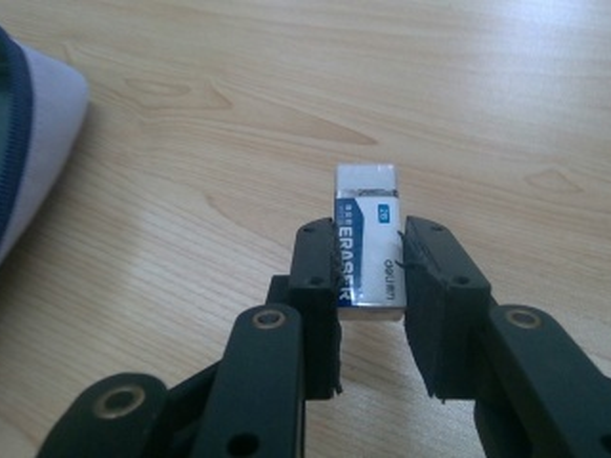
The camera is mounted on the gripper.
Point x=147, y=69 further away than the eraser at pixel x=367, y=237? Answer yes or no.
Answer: yes
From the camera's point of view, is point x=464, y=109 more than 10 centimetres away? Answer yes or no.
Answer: yes
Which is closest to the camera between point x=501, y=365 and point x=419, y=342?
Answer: point x=501, y=365
